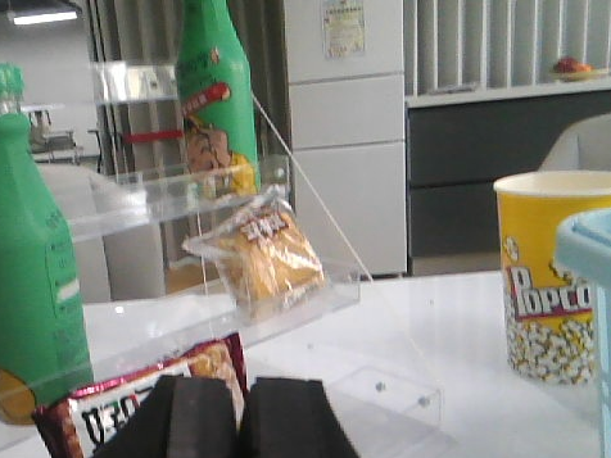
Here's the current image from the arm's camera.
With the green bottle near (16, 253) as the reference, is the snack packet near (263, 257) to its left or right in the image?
Right

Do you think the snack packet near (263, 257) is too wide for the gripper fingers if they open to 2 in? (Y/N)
Y

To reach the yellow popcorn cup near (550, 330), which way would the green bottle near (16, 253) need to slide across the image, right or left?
Right

